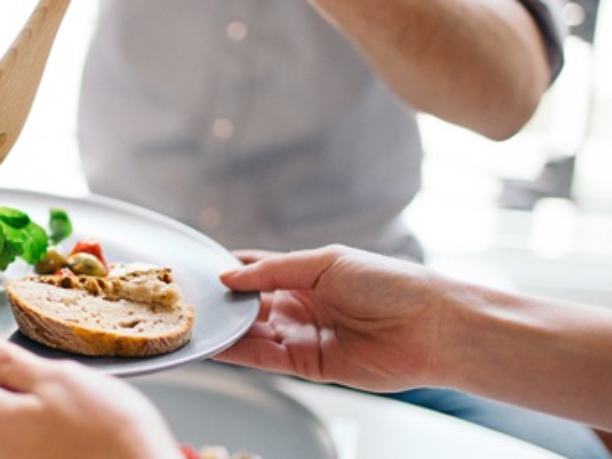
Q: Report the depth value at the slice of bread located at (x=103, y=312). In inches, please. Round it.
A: The slice of bread located at (x=103, y=312) sits about 39in away.
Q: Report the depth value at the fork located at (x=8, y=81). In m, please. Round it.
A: That's 1.00m.
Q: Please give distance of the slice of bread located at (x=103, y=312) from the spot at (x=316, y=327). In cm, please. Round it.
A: Estimated: 22cm.
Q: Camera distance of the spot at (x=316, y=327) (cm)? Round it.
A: I'd estimate 115cm.
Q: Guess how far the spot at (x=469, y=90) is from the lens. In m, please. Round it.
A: Around 1.36m.
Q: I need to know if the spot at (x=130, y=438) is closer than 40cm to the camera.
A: No.
